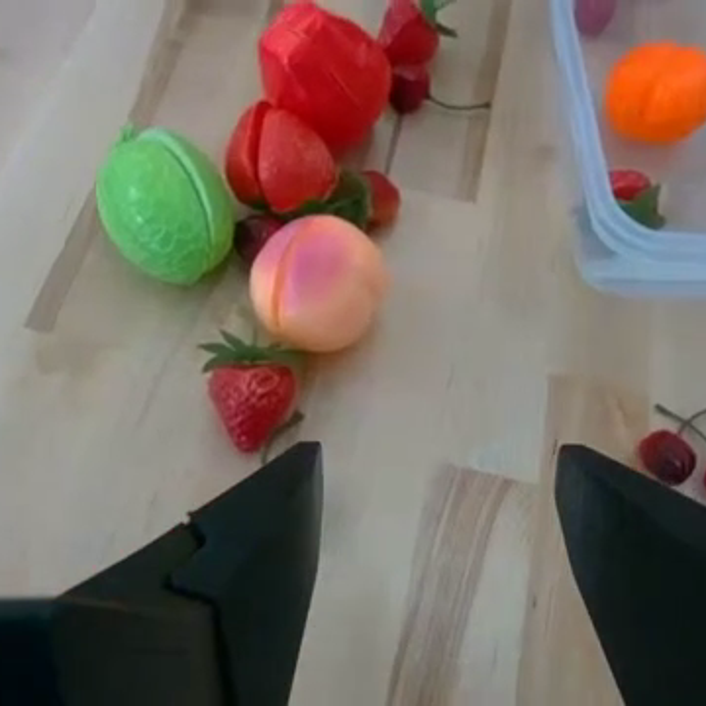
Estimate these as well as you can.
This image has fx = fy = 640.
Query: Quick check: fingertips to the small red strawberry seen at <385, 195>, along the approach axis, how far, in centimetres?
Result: 19.8
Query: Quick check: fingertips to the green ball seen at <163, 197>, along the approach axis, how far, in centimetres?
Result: 15.4
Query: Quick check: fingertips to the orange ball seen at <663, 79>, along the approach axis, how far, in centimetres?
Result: 22.3
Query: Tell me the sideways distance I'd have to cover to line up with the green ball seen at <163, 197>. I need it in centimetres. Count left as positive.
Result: 9.6
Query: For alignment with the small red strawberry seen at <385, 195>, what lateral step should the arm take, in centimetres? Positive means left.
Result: 1.0
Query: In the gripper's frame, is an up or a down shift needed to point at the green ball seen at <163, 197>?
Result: up
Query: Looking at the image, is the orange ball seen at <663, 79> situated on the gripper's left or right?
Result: right
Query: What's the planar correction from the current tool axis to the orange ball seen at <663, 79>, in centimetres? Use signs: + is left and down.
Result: [-11.9, -7.8]
